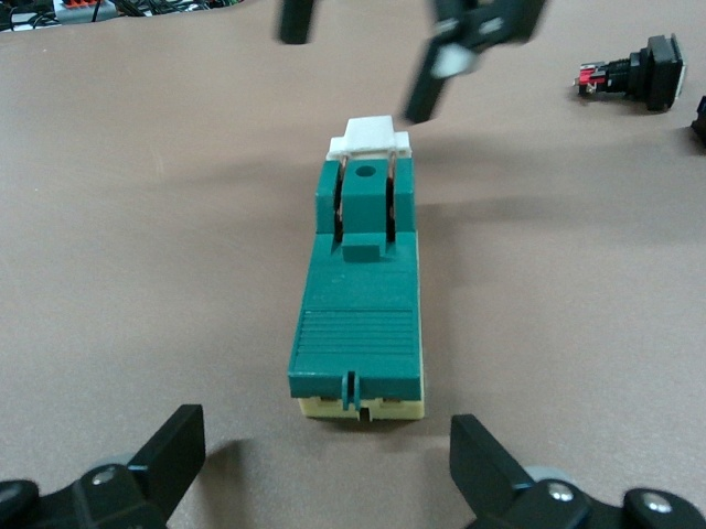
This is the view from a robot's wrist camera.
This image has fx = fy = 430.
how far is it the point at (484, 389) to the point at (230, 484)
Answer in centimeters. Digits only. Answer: 9.4
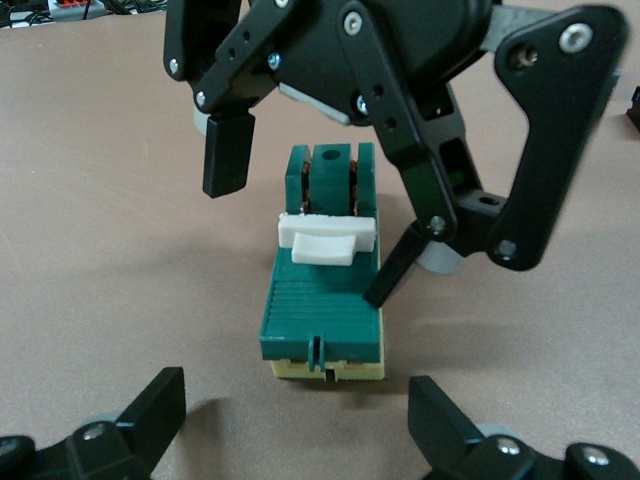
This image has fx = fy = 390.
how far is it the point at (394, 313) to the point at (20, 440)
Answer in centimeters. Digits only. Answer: 13.3
